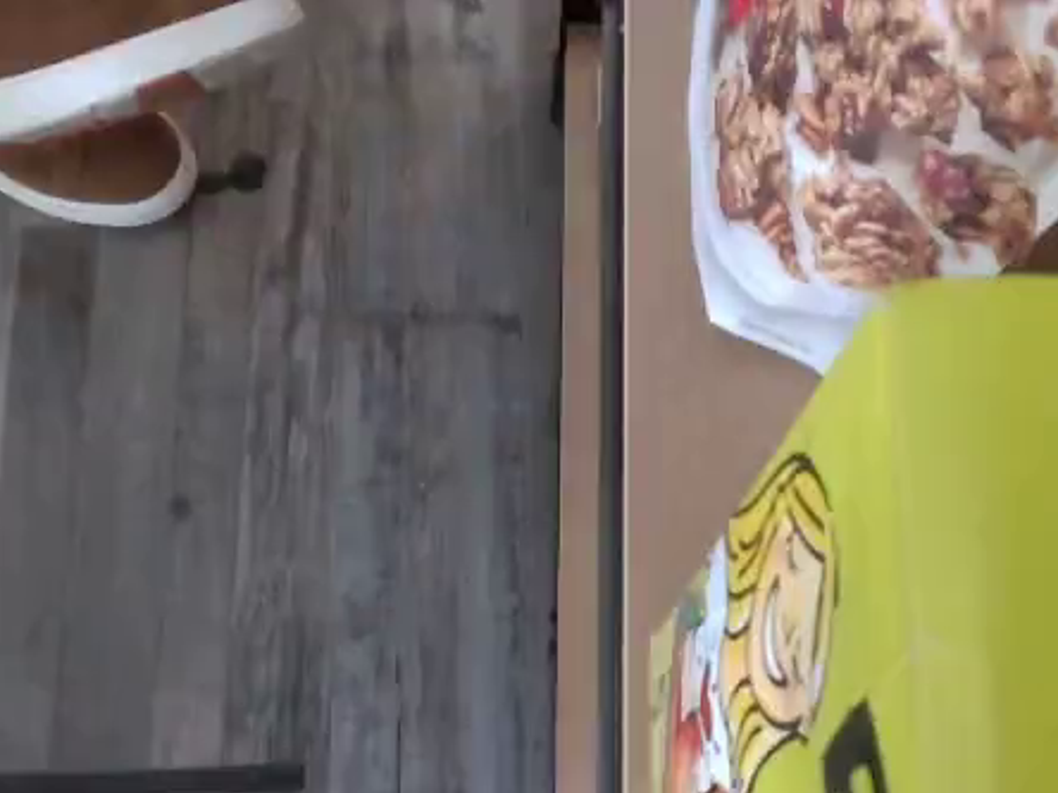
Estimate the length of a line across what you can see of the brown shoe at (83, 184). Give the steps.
True span: about 13.6 cm
Edges: (17, 201), (195, 157)
Span in pixels = sqrt((195 - 17)^2 + (201 - 157)^2) = 183 px
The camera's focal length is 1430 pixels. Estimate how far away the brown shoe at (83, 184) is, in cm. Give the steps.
Distance from the camera = focal length * true span / span in pixels = 1430 * 13.6 / 183 = 106.3 cm
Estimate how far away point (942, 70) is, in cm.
21.5
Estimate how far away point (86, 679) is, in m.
1.003
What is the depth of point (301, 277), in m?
1.103
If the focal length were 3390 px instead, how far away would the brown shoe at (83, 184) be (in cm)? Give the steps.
Distance from the camera = focal length * true span / span in pixels = 3390 * 13.6 / 183 = 251.9 cm
